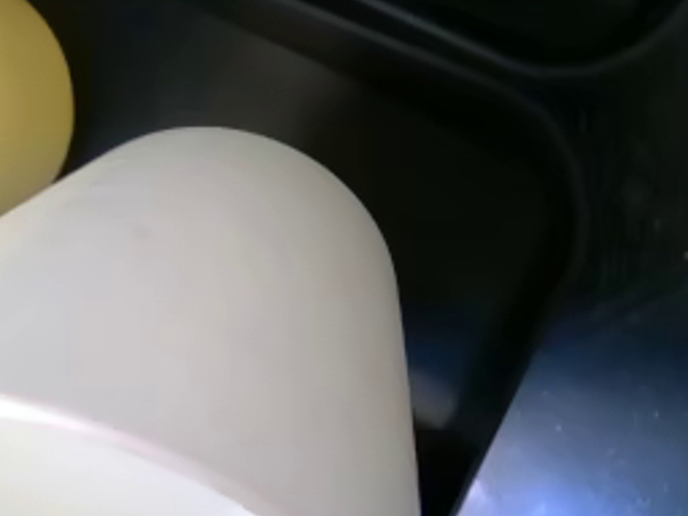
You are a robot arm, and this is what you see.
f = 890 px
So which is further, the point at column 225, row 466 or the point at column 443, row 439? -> the point at column 443, row 439
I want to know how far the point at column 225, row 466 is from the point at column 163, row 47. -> 133mm
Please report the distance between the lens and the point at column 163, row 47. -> 185mm
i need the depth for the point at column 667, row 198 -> 160mm
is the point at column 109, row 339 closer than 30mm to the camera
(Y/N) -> N
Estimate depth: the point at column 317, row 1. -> 174mm
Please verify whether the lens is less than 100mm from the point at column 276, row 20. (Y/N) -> N
